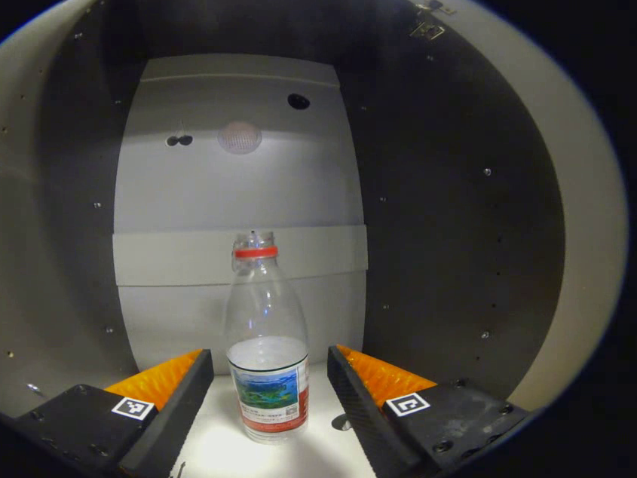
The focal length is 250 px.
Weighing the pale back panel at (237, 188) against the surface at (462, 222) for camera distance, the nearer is the surface at (462, 222).
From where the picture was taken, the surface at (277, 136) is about 0.32 m away.
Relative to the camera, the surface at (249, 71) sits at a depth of 0.31 m.
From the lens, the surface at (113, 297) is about 0.22 m away.
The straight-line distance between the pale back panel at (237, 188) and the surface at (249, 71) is 0.26 m.
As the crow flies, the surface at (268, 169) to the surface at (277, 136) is 0.06 m.
